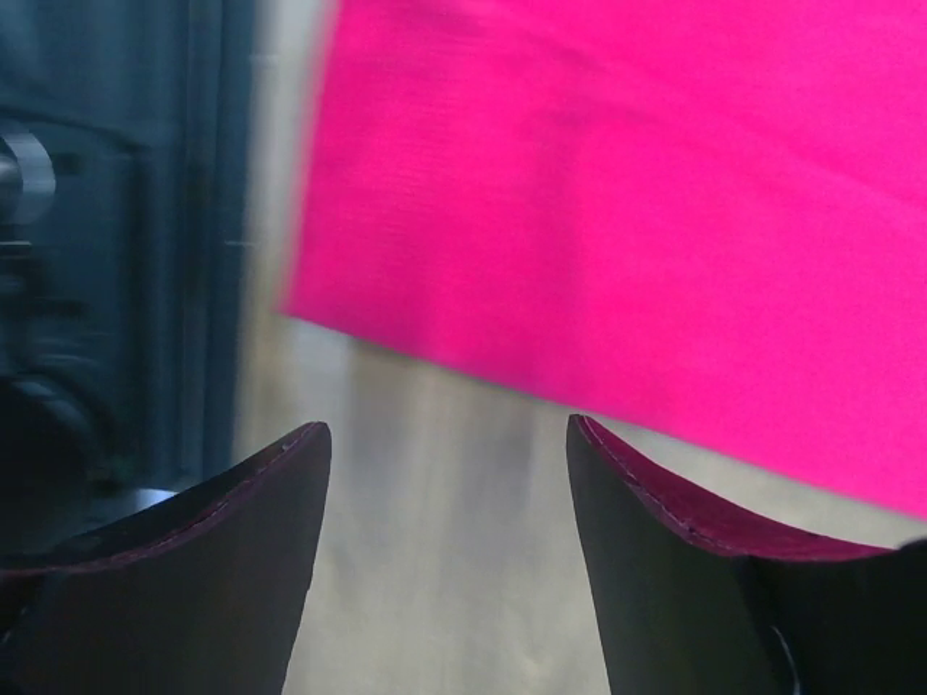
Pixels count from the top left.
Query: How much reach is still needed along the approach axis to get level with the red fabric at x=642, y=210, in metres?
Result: About 0.052 m along the axis.
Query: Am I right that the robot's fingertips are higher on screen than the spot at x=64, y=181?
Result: No.
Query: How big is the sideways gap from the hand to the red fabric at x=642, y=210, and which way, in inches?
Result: Roughly 2.2 in right for the red fabric at x=642, y=210.
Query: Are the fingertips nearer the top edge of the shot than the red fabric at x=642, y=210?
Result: No.
